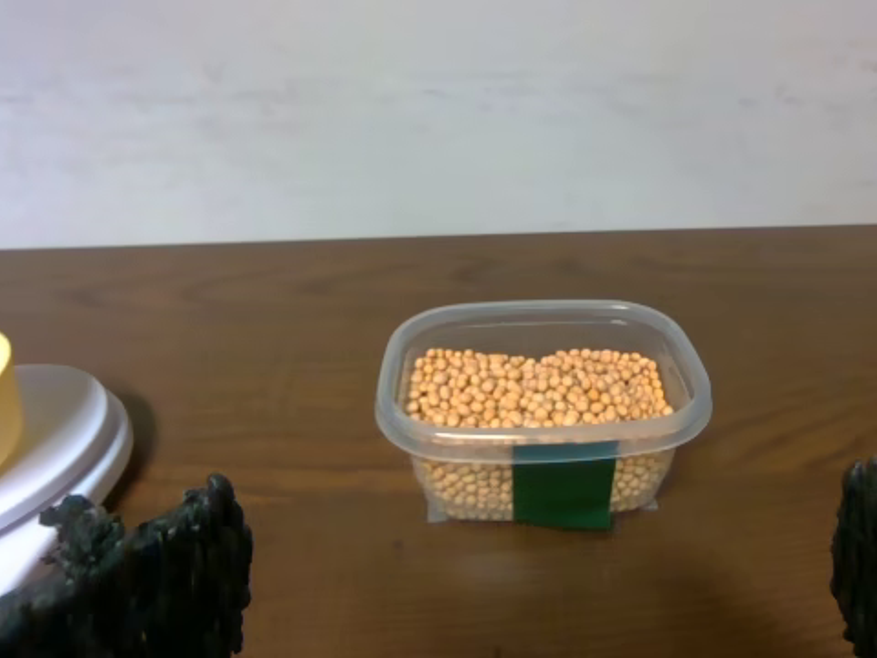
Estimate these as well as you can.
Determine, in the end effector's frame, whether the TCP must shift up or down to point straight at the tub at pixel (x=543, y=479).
down
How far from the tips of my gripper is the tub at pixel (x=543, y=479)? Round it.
18 cm
